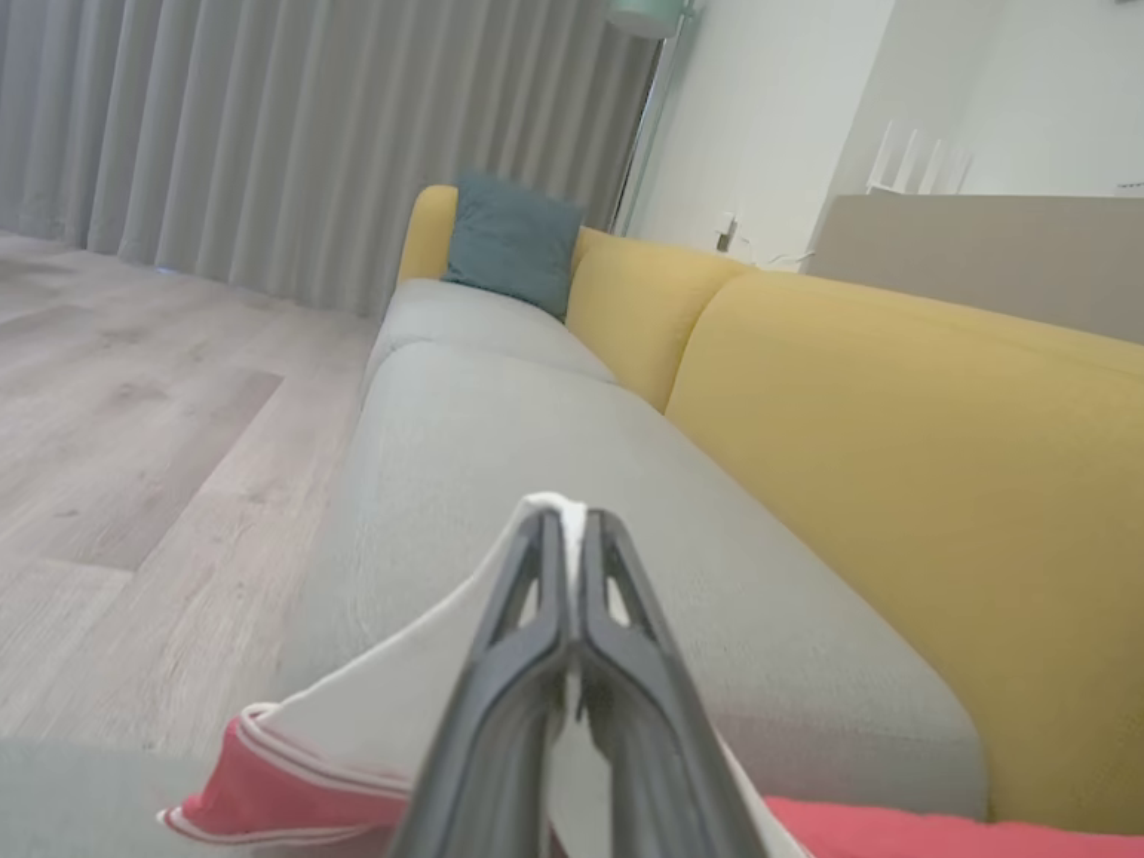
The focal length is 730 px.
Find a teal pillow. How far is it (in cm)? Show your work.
Location: (512, 241)
Edge pixels: (454, 224), (569, 262)
Span in pixels = sqrt((569 - 454)^2 + (262 - 224)^2) = 121 px
True span ≈ 42.9 cm
Depth = focal length * true span / span in pixels = 730 * 42.9 / 121 = 258.8 cm
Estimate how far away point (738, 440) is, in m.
1.232
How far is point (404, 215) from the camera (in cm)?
336.3
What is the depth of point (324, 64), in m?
3.095
